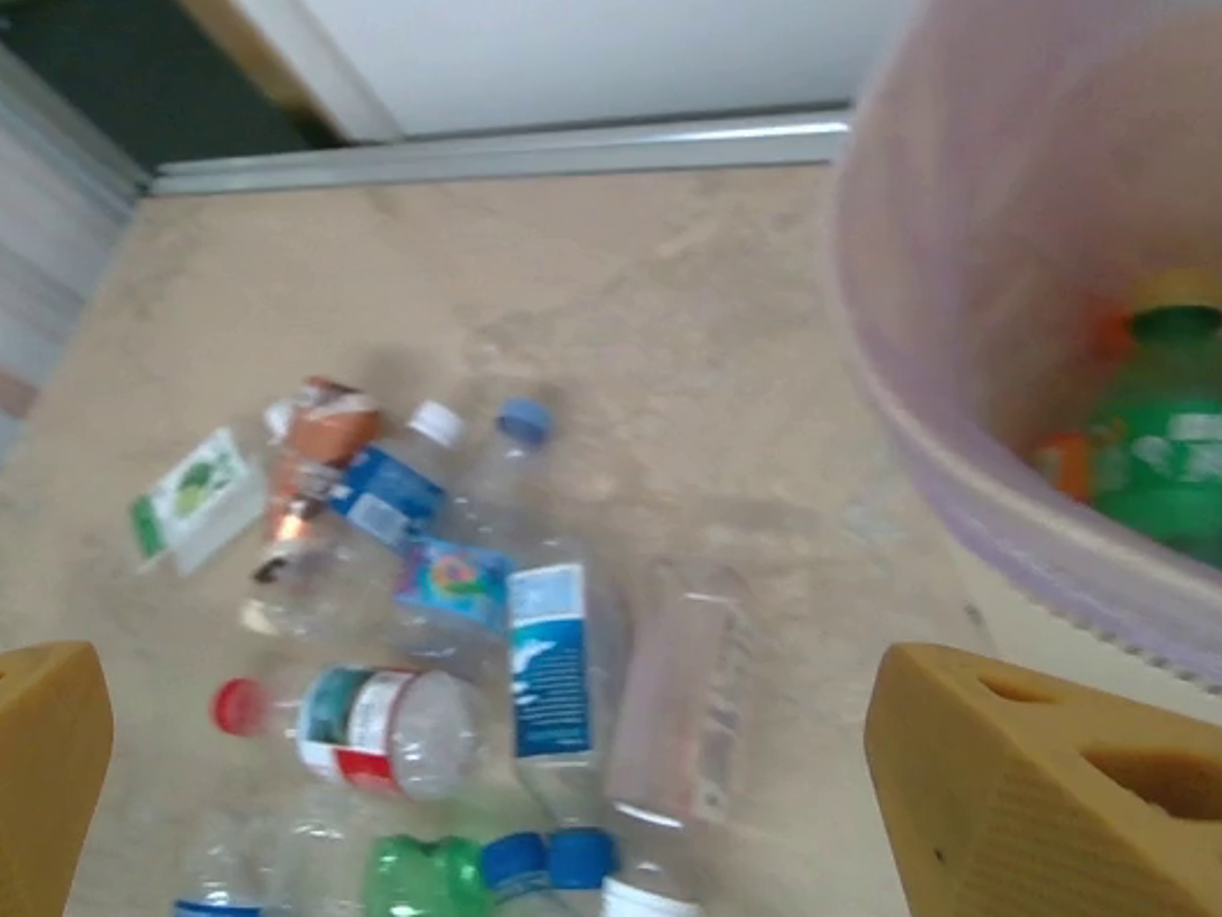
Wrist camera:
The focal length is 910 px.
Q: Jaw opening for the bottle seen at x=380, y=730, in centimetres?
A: 5.5
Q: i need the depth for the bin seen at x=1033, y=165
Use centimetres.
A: 30.9
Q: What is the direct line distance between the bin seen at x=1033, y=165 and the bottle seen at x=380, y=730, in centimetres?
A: 37.3
